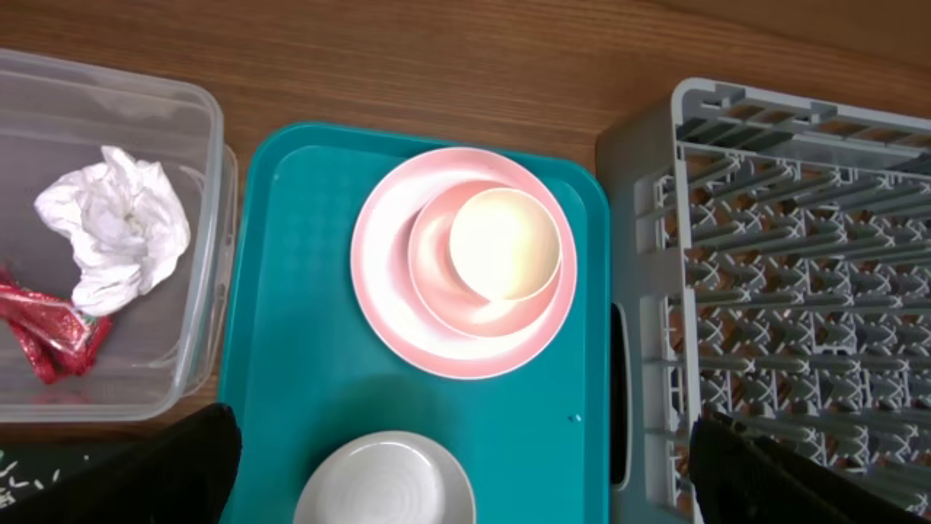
<question>Quick one: fingertip distance to the white napkin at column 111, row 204?
(A) 0.307 metres (B) 0.161 metres</question>
<answer>(A)</answer>
